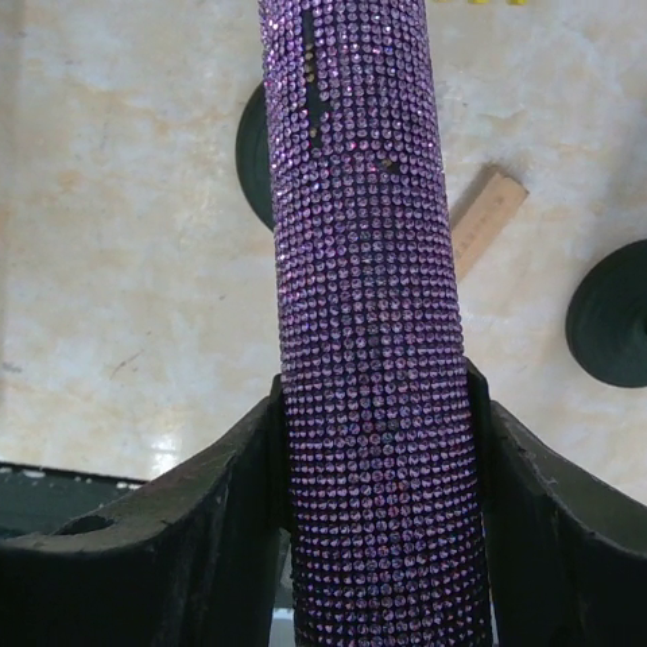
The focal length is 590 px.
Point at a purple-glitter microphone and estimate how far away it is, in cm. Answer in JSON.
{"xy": [388, 558], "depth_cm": 10.8}
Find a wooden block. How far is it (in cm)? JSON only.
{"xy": [492, 209], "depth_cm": 34.4}
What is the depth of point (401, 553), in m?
0.108
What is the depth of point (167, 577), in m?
0.062
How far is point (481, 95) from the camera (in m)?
0.326
